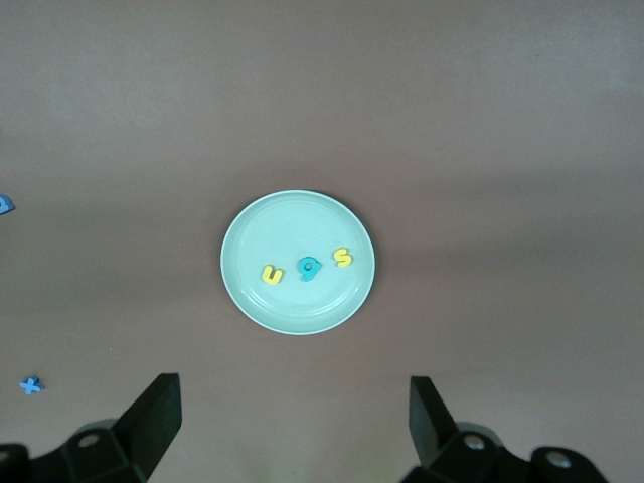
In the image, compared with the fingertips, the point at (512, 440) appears lower.
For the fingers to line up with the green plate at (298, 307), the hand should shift 22 mm to the left.
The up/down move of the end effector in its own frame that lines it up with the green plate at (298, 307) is 73 mm down.
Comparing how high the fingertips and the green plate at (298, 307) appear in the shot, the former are lower.
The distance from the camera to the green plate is 543 mm.
